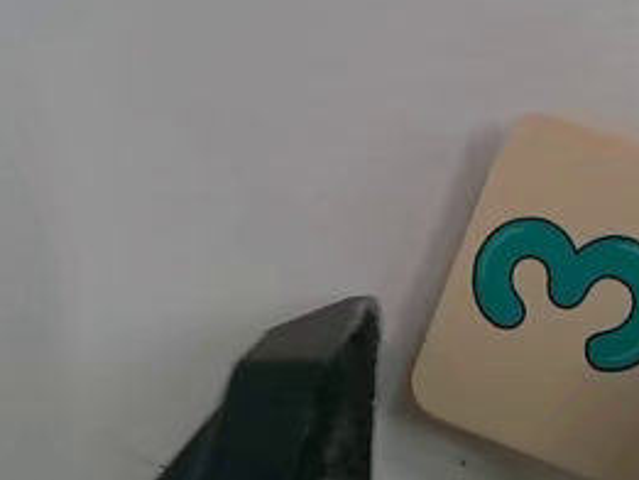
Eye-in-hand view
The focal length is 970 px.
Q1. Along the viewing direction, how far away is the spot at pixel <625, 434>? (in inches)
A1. Approx. 3.7 inches

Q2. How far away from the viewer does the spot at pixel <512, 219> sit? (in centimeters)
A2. Approx. 10.3 centimeters

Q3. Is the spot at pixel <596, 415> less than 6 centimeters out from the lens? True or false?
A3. False

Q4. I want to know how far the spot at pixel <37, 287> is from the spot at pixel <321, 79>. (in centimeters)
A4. Approx. 4.0 centimeters

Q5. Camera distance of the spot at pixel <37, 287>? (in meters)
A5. Approx. 0.115 meters

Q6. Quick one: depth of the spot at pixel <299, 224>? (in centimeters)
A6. Approx. 11.0 centimeters

